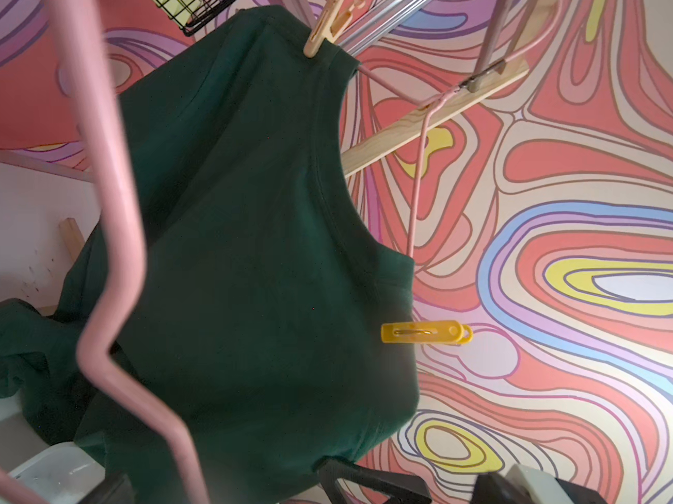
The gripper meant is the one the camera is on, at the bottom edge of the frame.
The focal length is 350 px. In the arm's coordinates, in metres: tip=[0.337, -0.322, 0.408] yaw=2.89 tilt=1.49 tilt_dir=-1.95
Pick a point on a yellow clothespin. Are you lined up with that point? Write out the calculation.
Yellow clothespin: pixel (428, 332)
Spot straight below the gripper: left of the picture
Error right in the picture ~ 0.084 m
Error up in the picture ~ 0.118 m
Picture right, in the arm's axes = (cos(yaw), sin(yaw)) = (cos(2.89), sin(2.89)) = (-0.969, 0.249)
Picture up, in the arm's axes = (-sin(yaw), cos(yaw)) = (-0.249, -0.969)
Move = error right * picture right + error up * picture up = 0.084 * (-0.969, 0.249) + 0.118 * (-0.249, -0.969) = (-0.111, -0.093) m
Goal = tip + move = (0.337, -0.322) + (-0.111, -0.093) = (0.226, -0.415) m
Length of the move = sqrt((-0.111)**2 + (-0.093)**2) = 0.145 m
Lined up (within 0.02 m)? 0.145 >= 0.02, so no
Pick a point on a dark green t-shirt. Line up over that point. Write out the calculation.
Dark green t-shirt: pixel (257, 259)
Spot straight below the gripper: left of the picture
Error right in the picture ~ 0.028 m
Error up in the picture ~ 0.218 m
Picture right, in the arm's axes = (cos(yaw), sin(yaw)) = (cos(2.89), sin(2.89)) = (-0.969, 0.249)
Picture up, in the arm's axes = (-sin(yaw), cos(yaw)) = (-0.249, -0.969)
Move = error right * picture right + error up * picture up = 0.028 * (-0.969, 0.249) + 0.218 * (-0.249, -0.969) = (-0.081, -0.204) m
Goal = tip + move = (0.337, -0.322) + (-0.081, -0.204) = (0.256, -0.526) m
Length of the move = sqrt((-0.081)**2 + (-0.204)**2) = 0.219 m
Lined up before the move (within 0.02 m)? 0.219 >= 0.02, so no
